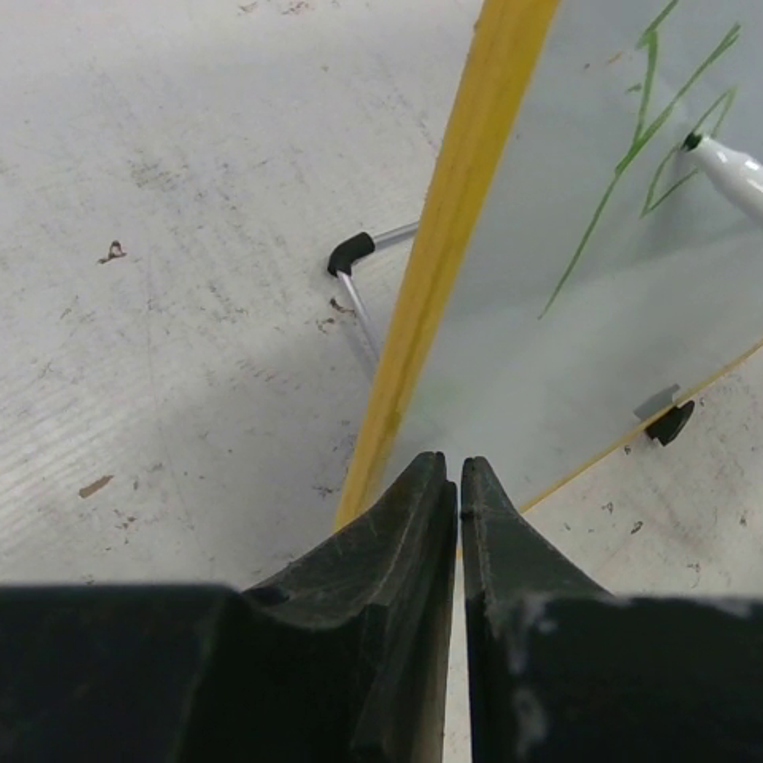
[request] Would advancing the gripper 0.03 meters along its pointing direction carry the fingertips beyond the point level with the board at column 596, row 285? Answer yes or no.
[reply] No.
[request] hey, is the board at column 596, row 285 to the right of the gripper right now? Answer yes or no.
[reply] Yes.
